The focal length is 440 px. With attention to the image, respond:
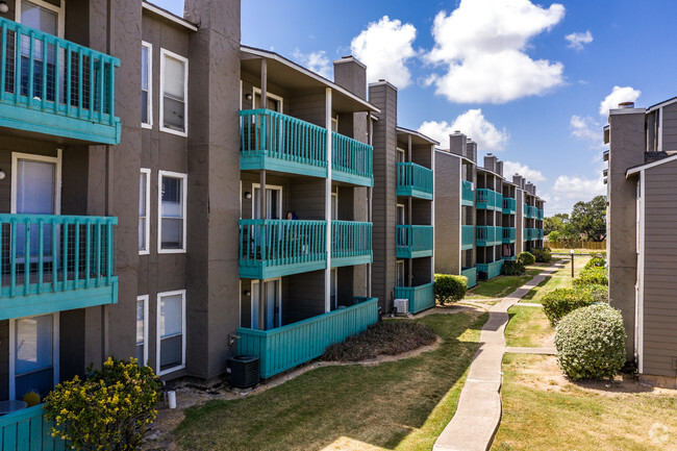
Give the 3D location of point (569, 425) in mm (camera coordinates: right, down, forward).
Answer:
(5103, 4423, 9781)

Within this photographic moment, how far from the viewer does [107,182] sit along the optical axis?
891cm

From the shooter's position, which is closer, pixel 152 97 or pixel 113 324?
pixel 113 324

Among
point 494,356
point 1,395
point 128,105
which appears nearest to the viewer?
point 1,395

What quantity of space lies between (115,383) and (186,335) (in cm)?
389

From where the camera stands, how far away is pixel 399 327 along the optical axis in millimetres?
17641

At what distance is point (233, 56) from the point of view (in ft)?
41.4

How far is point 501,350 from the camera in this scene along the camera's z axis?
1603 cm

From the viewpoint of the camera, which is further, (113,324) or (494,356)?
(494,356)

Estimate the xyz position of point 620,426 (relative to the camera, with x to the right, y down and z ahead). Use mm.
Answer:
(6207, 4428, 9742)

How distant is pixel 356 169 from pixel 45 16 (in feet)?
37.4

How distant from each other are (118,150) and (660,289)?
46.9ft

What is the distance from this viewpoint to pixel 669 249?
481 inches

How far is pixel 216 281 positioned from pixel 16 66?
6.69 m

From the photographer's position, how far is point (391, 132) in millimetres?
22062

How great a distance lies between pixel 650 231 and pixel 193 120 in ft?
42.7

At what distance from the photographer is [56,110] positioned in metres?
7.50

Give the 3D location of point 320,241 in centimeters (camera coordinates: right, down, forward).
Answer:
(-63, 54, 1528)

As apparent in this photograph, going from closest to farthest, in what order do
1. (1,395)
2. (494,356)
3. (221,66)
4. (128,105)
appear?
1. (1,395)
2. (128,105)
3. (221,66)
4. (494,356)

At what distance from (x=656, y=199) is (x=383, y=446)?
1012 cm

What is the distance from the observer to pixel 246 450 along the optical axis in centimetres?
823

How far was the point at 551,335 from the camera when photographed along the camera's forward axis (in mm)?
18141

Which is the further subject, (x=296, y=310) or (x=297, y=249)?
(x=296, y=310)
